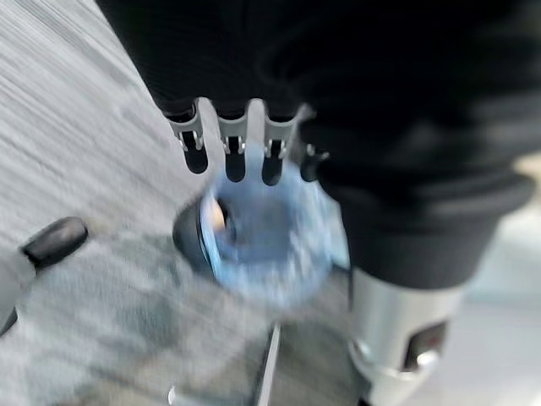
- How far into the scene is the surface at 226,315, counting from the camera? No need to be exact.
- about 65 cm
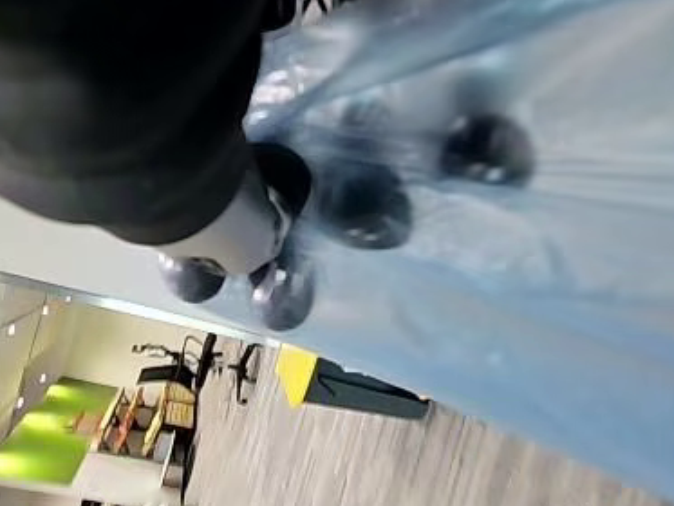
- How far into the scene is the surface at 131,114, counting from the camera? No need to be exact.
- about 7 cm
